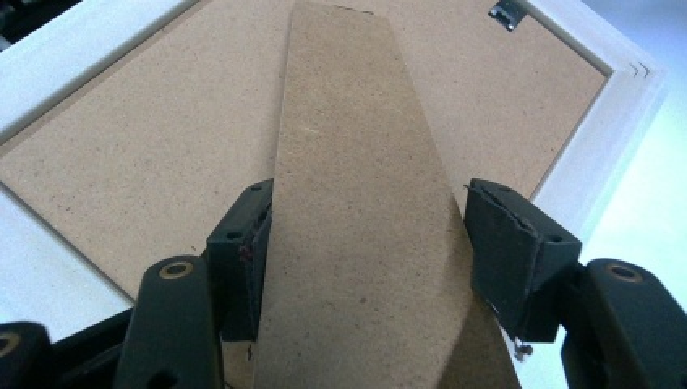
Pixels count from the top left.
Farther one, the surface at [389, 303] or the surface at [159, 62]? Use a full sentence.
Of the pair the surface at [389, 303] and the surface at [159, 62], the one farther out is the surface at [159, 62].

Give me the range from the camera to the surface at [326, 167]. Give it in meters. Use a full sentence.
The estimated depth of the surface at [326, 167] from the camera is 0.102 m.

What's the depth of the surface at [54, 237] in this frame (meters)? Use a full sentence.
The distance from the camera to the surface at [54, 237] is 0.135 m.

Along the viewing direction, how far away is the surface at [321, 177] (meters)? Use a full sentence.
Looking through the camera, the surface at [321, 177] is about 0.100 m away.

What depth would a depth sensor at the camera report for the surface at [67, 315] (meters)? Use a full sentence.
The camera is separated from the surface at [67, 315] by 0.108 m.

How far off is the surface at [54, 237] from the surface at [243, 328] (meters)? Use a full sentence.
The straight-line distance between the surface at [243, 328] and the surface at [54, 237] is 0.110 m.

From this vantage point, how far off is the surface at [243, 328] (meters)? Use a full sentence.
The surface at [243, 328] appears at a camera distance of 0.075 m.

